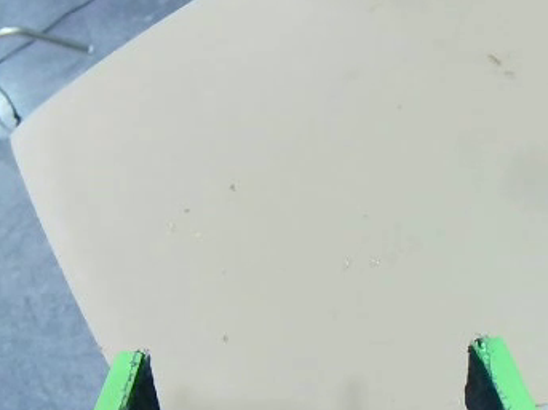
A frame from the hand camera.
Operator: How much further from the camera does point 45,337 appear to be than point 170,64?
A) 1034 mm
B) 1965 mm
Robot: A)
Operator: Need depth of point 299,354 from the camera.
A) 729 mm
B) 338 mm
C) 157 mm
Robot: B)
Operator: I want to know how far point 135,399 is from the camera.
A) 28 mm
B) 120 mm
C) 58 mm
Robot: B)
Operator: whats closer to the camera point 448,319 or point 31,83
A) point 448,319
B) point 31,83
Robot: A)
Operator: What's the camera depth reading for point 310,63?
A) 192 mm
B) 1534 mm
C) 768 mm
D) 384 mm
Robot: D)
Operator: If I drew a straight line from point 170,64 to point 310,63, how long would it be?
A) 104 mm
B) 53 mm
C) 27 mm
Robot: A)
